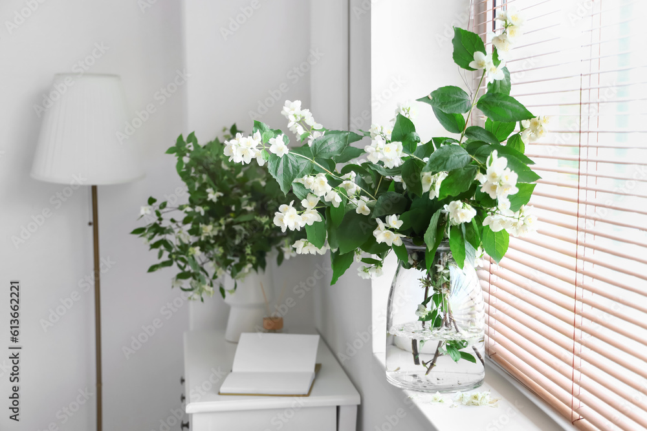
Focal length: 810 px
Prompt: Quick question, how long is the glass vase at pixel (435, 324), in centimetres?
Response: approx. 25.2 centimetres

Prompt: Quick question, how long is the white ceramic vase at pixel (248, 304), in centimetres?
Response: approx. 22.9 centimetres

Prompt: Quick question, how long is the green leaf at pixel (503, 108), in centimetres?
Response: approx. 8.6 centimetres

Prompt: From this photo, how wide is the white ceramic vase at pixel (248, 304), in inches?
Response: approx. 4.5 inches

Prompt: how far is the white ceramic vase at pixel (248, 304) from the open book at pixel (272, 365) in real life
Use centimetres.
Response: approx. 30.7 centimetres

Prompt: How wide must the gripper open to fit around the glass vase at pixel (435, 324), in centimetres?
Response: approx. 16.6 centimetres

